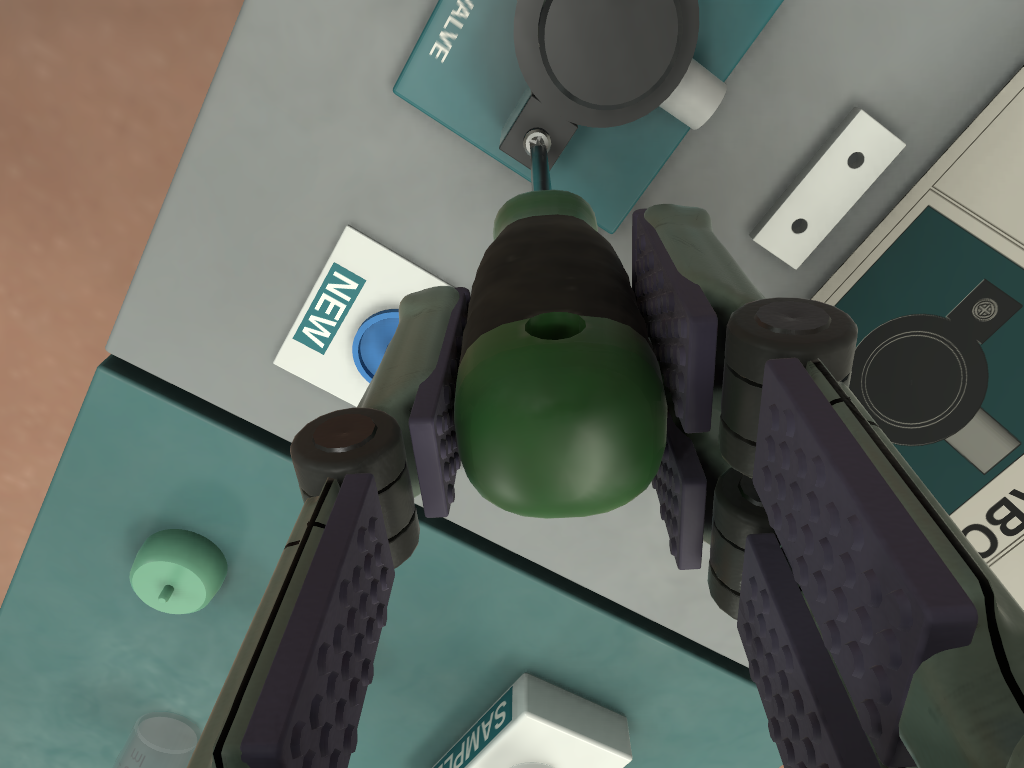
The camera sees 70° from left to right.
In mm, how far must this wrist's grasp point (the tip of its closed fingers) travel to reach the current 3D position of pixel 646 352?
27

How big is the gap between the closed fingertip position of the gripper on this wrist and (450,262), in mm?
242

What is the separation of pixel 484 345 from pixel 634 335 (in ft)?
0.073

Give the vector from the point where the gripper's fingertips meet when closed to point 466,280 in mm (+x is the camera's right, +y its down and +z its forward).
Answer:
(-31, -49, 237)

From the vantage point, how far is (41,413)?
4.469ft

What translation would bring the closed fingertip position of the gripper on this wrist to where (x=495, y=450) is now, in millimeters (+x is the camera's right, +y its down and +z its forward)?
(-10, 13, -27)

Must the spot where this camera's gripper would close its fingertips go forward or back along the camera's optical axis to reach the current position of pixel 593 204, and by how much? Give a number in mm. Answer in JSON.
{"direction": "forward", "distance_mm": 211}

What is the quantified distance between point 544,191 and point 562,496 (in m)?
0.096

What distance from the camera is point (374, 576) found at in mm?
90

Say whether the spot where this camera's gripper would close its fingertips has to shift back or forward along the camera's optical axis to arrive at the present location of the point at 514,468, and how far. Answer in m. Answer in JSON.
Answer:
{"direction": "back", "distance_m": 0.026}

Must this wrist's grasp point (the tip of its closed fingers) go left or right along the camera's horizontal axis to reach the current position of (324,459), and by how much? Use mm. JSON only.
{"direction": "left", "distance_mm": 32}

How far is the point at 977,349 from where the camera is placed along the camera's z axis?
1.001ft

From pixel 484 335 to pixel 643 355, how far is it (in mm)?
24

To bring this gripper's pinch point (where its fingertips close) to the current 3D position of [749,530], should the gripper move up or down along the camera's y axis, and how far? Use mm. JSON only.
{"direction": "down", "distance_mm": 23}

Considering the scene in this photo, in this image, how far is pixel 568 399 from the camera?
3.87 inches

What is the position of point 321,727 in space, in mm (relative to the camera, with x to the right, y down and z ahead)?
(-18, 33, 69)

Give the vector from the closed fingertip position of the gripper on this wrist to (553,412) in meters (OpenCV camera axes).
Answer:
(-0.002, 0.007, -0.031)

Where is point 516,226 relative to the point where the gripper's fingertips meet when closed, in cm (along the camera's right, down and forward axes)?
(-0.7, -3.0, 2.4)

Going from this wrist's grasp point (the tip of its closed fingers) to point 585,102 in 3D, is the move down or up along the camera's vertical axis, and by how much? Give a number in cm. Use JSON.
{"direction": "up", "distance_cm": 9.9}

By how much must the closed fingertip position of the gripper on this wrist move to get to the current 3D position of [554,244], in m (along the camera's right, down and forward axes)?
(0.000, -0.023, 0.006)
